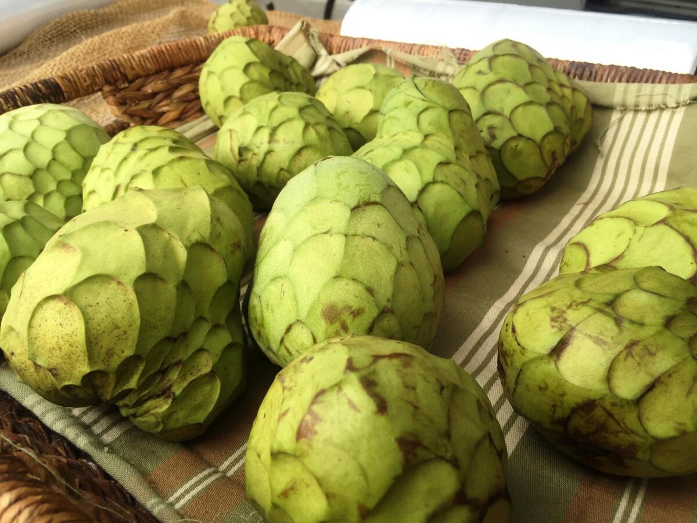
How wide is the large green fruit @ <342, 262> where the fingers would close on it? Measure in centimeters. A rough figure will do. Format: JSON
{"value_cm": 9}
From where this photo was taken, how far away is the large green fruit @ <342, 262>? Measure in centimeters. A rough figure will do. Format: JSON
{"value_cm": 40}
